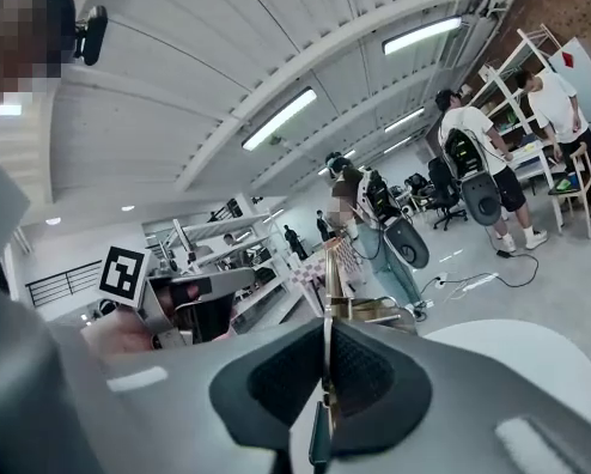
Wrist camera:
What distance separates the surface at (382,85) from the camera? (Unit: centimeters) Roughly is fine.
I'd estimate 243 cm.

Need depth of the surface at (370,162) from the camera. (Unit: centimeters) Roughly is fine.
It's about 495 cm away.

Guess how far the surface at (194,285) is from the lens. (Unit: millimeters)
Roughly 211 mm from the viewpoint.

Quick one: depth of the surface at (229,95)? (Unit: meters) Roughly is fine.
Its depth is about 1.69 m.

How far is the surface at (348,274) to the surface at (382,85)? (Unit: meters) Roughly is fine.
Looks like 3.38 m.

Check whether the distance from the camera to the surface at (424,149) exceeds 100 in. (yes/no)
Yes.

